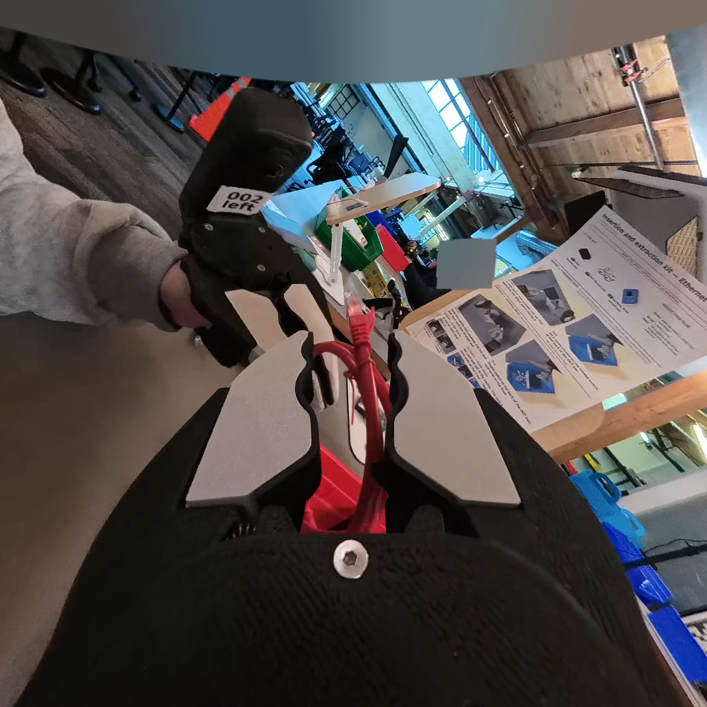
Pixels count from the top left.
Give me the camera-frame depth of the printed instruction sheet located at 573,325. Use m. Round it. About 0.54 m.
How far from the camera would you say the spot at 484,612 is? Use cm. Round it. About 4 cm.
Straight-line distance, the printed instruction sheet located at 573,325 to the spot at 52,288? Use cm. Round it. About 70 cm.
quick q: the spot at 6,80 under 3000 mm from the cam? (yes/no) Yes.
